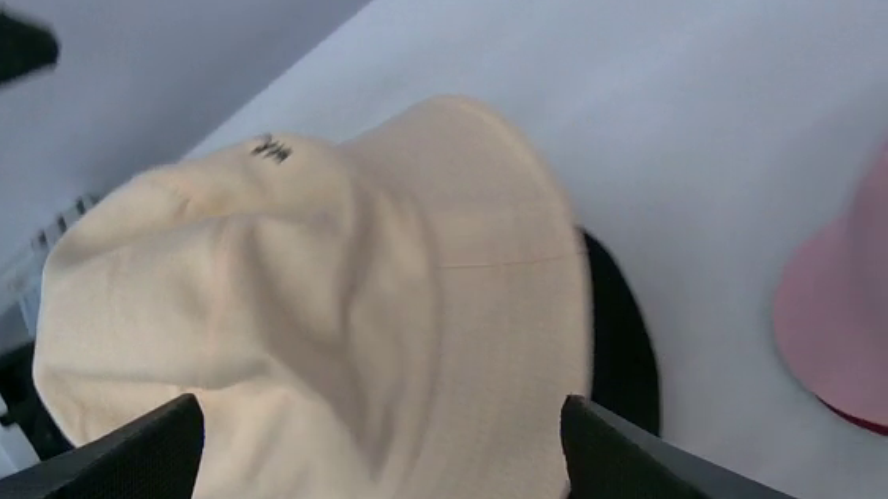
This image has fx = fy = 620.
1. If a second camera were placed far out along the first camera's view direction, facing back at it, which object would it see as more distant, the cream hat or the pink brim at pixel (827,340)?
the cream hat
2. If the camera faces along -z, as in OpenGL, which would have the smaller z coordinate, the cream hat or the pink brim?
the pink brim
3. If you stuck a marker halfway between the pink brim and the cream hat, which side of the marker would the pink brim be on, left or right?
right
4. Which way should the pink brim slide to get closer to the centre of the photo, right or left?
left
